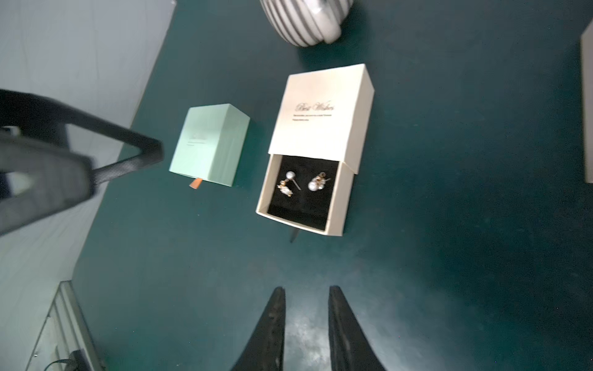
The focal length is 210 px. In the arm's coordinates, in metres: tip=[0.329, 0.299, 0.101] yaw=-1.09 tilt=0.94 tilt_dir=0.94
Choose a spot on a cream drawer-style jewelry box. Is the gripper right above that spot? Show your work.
Cream drawer-style jewelry box: pixel (322, 122)
Where the gripper would land: (361, 286)
Error right in the image ≈ -0.010 m
Error up in the image ≈ 0.121 m
Image right, in the arm's axes = (cos(yaw), sin(yaw)) = (cos(-1.09), sin(-1.09)) = (0.462, -0.887)
Image up, in the arm's axes = (-sin(yaw), cos(yaw)) = (0.887, 0.462)
Move = error right × image right + error up × image up = -0.010 × (0.462, -0.887) + 0.121 × (0.887, 0.462) = (0.103, 0.065) m
Goal = tip + move = (0.329, 0.299) + (0.103, 0.065) = (0.432, 0.364) m
Length of the move = √(0.103² + 0.065²) = 0.122 m
Lined up (within 0.02 m)? 0.122 ≥ 0.02, so no
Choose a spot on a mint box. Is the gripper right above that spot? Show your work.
Mint box: pixel (207, 155)
Where the gripper would land: (361, 286)
Error right in the image ≈ -0.165 m
Error up in the image ≈ 0.133 m
Image right, in the arm's axes = (cos(yaw), sin(yaw)) = (cos(-1.09), sin(-1.09)) = (0.462, -0.887)
Image up, in the arm's axes = (-sin(yaw), cos(yaw)) = (0.887, 0.462)
Move = error right × image right + error up × image up = -0.165 × (0.462, -0.887) + 0.133 × (0.887, 0.462) = (0.042, 0.208) m
Goal = tip + move = (0.329, 0.299) + (0.042, 0.208) = (0.371, 0.507) m
Length of the move = √(0.042² + 0.208²) = 0.212 m
Lined up (within 0.02 m)? 0.212 ≥ 0.02, so no
